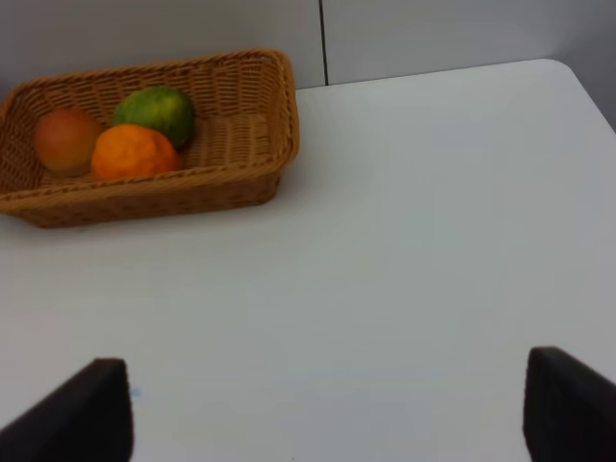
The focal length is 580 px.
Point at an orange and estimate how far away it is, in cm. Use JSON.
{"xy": [129, 149], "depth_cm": 50.5}
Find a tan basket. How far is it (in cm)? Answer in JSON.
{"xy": [243, 91], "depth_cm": 61.2}
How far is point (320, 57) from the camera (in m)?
0.629
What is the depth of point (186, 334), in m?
0.460
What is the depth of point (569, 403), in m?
0.108
